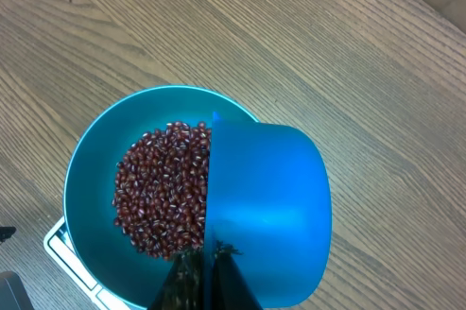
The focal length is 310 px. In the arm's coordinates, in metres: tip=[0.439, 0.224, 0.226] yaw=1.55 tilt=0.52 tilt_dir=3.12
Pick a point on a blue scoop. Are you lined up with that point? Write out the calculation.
Blue scoop: at (268, 196)
Going straight down, the gripper lands at: (214, 205)
Error right in the image ≈ 0.018 m
Error up in the image ≈ 0.021 m
Image right, in the arm's axes = (cos(yaw), sin(yaw)) = (cos(1.55), sin(1.55)) = (0.021, 1.000)
Image up, in the arm's axes = (-sin(yaw), cos(yaw)) = (-1.000, 0.021)
Move = error right × image right + error up × image up = 0.018 × (0.021, 1.000) + 0.021 × (-1.000, 0.021) = (-0.021, 0.018) m
New position = tip + move = (0.439, 0.224) + (-0.021, 0.018) = (0.418, 0.242) m
Length of the move = √((-0.021)² + 0.018²) = 0.028 m
Lined up (within 0.02 m)? 0.028 ≥ 0.02, so no
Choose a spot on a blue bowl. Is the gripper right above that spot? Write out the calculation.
Blue bowl: at (130, 272)
Going straight down, the gripper lands at: (214, 205)
Error right in the image ≈ -0.069 m
Error up in the image ≈ -0.049 m
Image right, in the arm's axes = (cos(yaw), sin(yaw)) = (cos(1.55), sin(1.55)) = (0.021, 1.000)
Image up, in the arm's axes = (-sin(yaw), cos(yaw)) = (-1.000, 0.021)
Move = error right × image right + error up × image up = -0.069 × (0.021, 1.000) + (-0.049) × (-1.000, 0.021) = (0.048, -0.070) m
New position = tip + move = (0.439, 0.224) + (0.048, -0.070) = (0.487, 0.154) m
Length of the move = √(0.048² + (-0.070)²) = 0.085 m
Lined up (within 0.02 m)? 0.085 ≥ 0.02, so no
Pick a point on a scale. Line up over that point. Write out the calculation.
Scale: at (60, 244)
Going straight down, the gripper lands at: (214, 205)
Error right in the image ≈ -0.156 m
Error up in the image ≈ -0.038 m
Image right, in the arm's axes = (cos(yaw), sin(yaw)) = (cos(1.55), sin(1.55)) = (0.021, 1.000)
Image up, in the arm's axes = (-sin(yaw), cos(yaw)) = (-1.000, 0.021)
Move = error right × image right + error up × image up = -0.156 × (0.021, 1.000) + (-0.038) × (-1.000, 0.021) = (0.035, -0.157) m
New position = tip + move = (0.439, 0.224) + (0.035, -0.157) = (0.474, 0.067) m
Length of the move = √(0.035² + (-0.157)²) = 0.161 m
Lined up before the move (within 0.02 m)? 0.161 ≥ 0.02, so no
